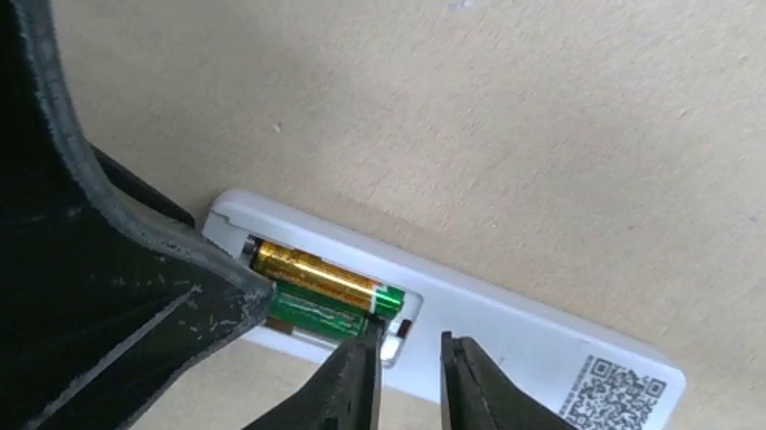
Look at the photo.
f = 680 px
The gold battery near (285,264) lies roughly 48 millimeters from the fingertips.
